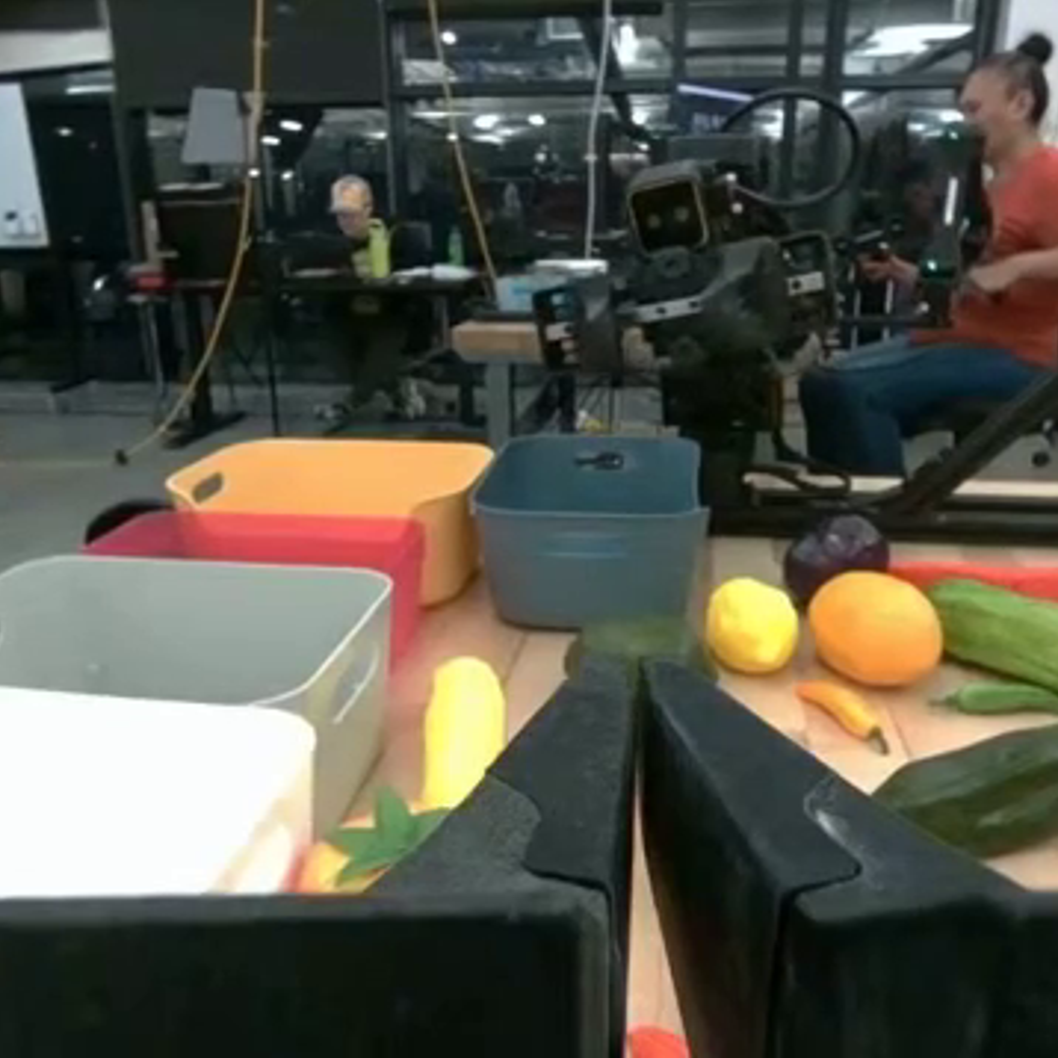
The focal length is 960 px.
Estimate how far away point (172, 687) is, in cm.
49.3
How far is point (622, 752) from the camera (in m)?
0.080
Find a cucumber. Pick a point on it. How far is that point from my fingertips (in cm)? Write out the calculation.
Where the fingertips would meet: at (629, 703), depth ~ 11.0 cm
Cucumber: at (1026, 639), depth ~ 49.8 cm
Forward = object depth - fingertip depth = 49.8 - 11.0 = 38.8 cm
Right of the fingertips ~ 24.4 cm
Down from the fingertips ~ 3.5 cm
Straight-line distance = sqrt(forward**2 + right**2 + down**2) = sqrt(38.8**2 + 24.4**2 + 3.5**2) = 46.0 cm
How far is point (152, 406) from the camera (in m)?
5.106
